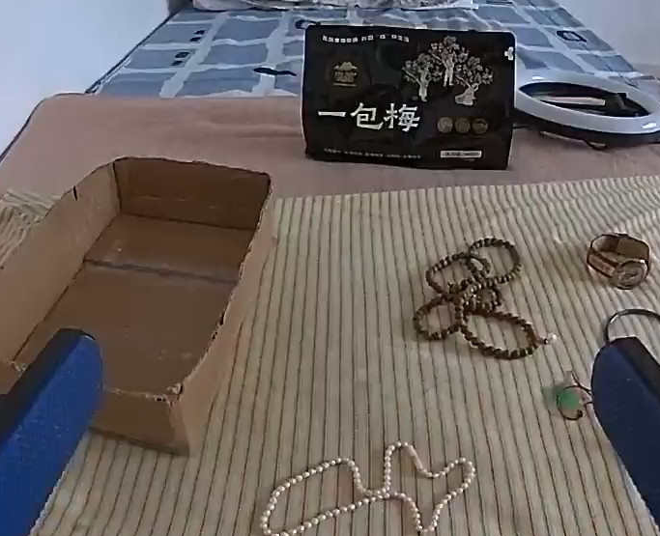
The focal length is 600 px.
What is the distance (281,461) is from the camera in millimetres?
359

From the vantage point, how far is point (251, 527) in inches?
12.65

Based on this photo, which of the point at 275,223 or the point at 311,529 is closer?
the point at 311,529

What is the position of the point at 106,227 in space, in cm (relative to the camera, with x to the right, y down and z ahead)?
(-21.0, -3.4, 53.5)

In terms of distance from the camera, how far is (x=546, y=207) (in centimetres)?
57.7

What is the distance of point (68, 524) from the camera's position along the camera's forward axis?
309 mm

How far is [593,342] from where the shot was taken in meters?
0.430

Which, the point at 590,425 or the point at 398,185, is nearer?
the point at 590,425

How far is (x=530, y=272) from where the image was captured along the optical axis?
1.629 ft

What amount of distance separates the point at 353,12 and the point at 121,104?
69.3 cm

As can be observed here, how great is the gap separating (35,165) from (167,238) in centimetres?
24.9

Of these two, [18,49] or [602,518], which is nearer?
[602,518]

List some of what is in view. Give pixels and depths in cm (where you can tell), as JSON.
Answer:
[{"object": "brown wooden bead string", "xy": [475, 299]}, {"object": "white pearl necklace", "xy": [358, 495]}, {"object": "open cardboard box", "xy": [137, 295], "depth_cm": 46.5}, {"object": "ring light", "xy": [591, 111]}, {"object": "black snack bag", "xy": [408, 111], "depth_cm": 63.4}, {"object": "wristwatch", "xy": [620, 258], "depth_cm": 51.0}]

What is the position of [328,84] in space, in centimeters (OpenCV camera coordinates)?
(-0.2, -20.1, 63.2)

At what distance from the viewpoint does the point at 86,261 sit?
1.629ft

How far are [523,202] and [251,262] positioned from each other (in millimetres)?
299

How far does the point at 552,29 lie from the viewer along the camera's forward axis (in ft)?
4.014

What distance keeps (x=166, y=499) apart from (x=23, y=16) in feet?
2.202
